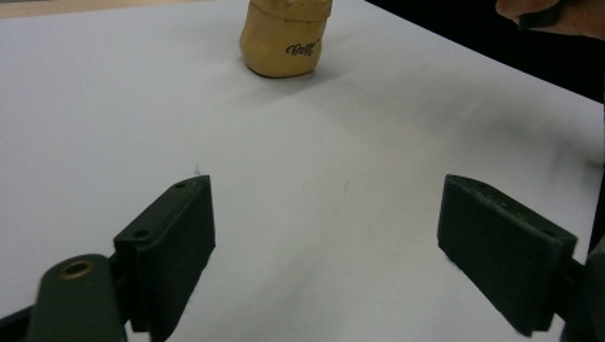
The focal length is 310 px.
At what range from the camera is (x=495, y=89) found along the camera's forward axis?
41.7 centimetres

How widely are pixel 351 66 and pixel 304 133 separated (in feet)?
0.525

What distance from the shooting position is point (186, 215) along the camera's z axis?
0.077 metres

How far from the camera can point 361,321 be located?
15.8 centimetres

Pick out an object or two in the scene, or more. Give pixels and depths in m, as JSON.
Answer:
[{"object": "small tan holder", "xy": [284, 39], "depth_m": 0.287}]

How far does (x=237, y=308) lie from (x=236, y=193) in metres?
0.074

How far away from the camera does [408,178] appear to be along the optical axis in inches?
9.70

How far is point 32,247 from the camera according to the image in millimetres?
152

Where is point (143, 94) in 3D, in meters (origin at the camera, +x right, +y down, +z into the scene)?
(-0.132, -0.064, 0.256)

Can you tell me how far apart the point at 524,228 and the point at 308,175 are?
0.163 m

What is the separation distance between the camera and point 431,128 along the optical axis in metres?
0.308

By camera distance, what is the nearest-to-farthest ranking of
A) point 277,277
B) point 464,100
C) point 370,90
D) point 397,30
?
point 277,277, point 370,90, point 464,100, point 397,30

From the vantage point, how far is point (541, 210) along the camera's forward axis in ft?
0.823

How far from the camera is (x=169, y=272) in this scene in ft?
0.223

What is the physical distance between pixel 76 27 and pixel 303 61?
0.765ft

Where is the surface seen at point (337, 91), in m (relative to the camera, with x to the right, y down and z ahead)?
(0.036, -0.083, 0.324)

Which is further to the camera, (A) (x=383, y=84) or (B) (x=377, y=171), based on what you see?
(A) (x=383, y=84)
